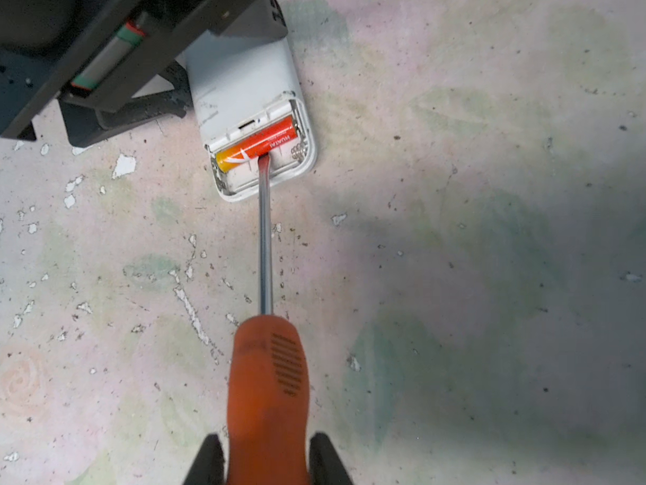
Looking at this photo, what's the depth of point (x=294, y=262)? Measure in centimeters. 17.6 centimeters.
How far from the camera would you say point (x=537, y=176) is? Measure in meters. 0.170 meters.
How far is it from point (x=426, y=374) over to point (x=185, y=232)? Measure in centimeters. 13.2 centimeters.
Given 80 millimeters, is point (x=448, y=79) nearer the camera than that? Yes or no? No.
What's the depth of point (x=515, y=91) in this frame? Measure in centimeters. 17.6 centimeters.
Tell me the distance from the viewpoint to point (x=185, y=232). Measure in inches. 7.3 inches.
